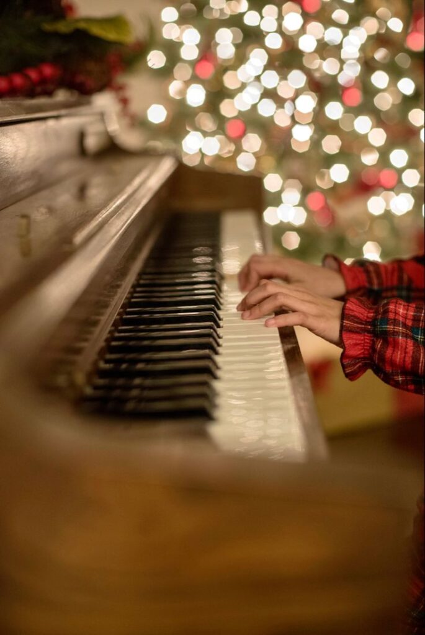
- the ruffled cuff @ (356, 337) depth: 93.6 cm
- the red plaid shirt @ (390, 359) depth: 93.5 cm
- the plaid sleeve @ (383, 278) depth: 115.5 cm
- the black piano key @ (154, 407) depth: 76.4 cm
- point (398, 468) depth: 61.8 cm
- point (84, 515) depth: 63.6 cm
